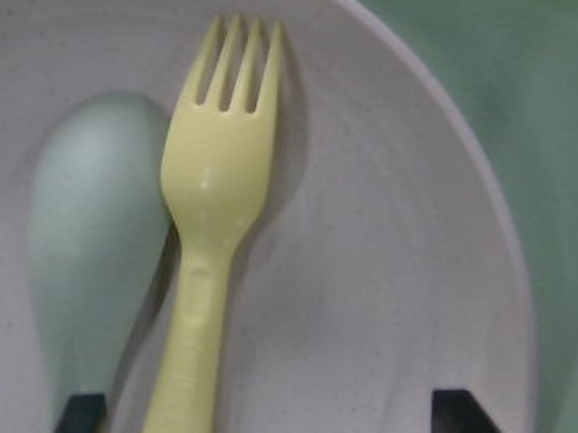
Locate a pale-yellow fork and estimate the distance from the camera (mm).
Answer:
(217, 225), 181 mm

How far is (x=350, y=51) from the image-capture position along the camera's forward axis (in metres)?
0.175

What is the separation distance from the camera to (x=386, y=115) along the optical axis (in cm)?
17.9

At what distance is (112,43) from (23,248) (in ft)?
0.188

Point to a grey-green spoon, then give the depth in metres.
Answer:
(91,218), 0.180 metres

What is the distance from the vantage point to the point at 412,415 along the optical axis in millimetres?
190

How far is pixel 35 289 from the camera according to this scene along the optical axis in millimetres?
184

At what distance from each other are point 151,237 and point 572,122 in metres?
0.106

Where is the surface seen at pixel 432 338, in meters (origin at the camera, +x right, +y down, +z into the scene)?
(0.034, 0.029, 0.188)

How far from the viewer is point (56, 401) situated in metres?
0.191

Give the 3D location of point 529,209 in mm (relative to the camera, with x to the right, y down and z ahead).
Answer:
(59, -2, 194)

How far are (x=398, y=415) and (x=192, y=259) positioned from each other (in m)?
0.062

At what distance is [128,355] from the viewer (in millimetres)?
192

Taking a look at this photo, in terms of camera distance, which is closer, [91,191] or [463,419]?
[463,419]

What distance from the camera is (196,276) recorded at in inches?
7.25

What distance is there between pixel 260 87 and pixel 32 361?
0.091 meters

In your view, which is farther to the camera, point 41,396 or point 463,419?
point 41,396

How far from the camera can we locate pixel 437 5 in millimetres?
190
